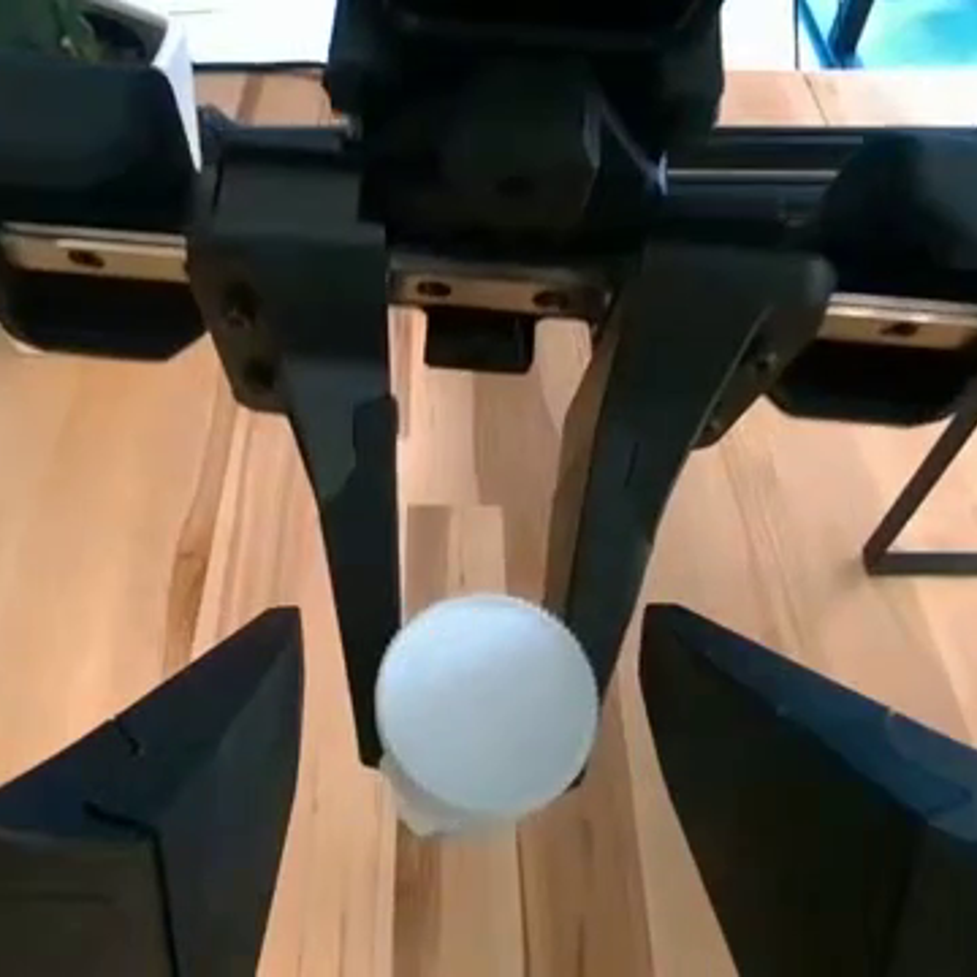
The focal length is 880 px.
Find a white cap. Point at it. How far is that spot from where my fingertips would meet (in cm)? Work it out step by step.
Where the fingertips would meet: at (489, 641), depth ≈ 10.9 cm
White cap: at (484, 690), depth ≈ 10.6 cm
Ahead = object depth − fingertip depth = 10.6 − 10.9 = -0.3 cm
Right of the fingertips ≈ -0.1 cm
Down from the fingertips ≈ 0.5 cm
Distance = √(ahead² + right² + down²) = √((-0.3)² + (-0.1)² + 0.5²) = 0.6 cm
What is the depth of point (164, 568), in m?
0.390
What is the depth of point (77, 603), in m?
0.379
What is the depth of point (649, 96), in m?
0.138
